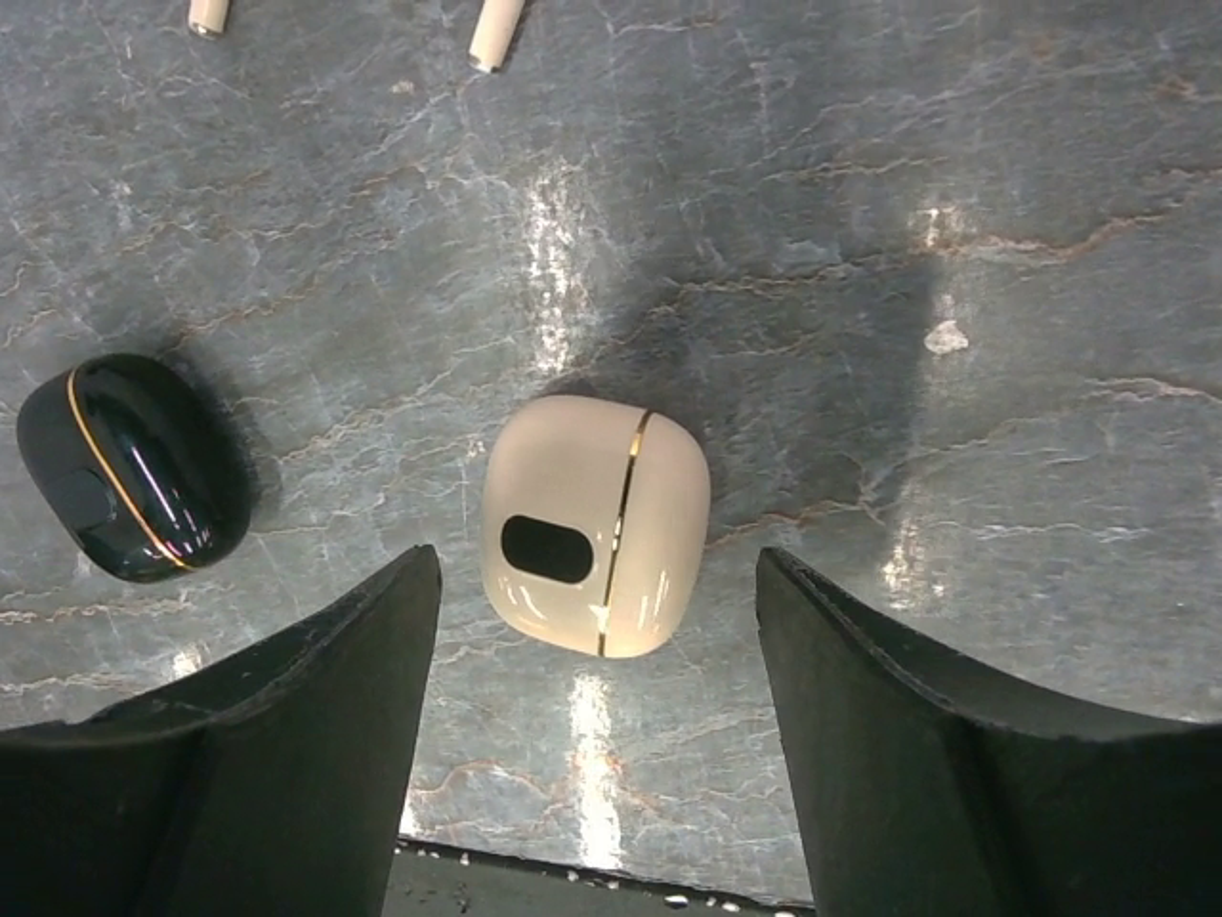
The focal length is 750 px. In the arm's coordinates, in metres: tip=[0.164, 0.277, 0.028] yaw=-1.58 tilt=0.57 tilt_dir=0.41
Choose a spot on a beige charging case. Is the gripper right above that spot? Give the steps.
Beige charging case: at (596, 491)
Going straight down, the gripper lands at: (597, 564)
Error right in the image ≈ 0.002 m
Error up in the image ≈ 0.018 m
Image right, in the arm's axes = (cos(yaw), sin(yaw)) = (cos(-1.58), sin(-1.58)) = (-0.009, -1.000)
Image up, in the arm's axes = (-sin(yaw), cos(yaw)) = (1.000, -0.009)
Move = error right × image right + error up × image up = 0.002 × (-0.009, -1.000) + 0.018 × (1.000, -0.009) = (0.018, -0.002) m
Target = tip + move = (0.164, 0.277) + (0.018, -0.002) = (0.182, 0.275) m
Distance to move = √(0.018² + (-0.002)²) = 0.018 m
Lined up (within 0.02 m)? 0.018 < 0.02, so yes
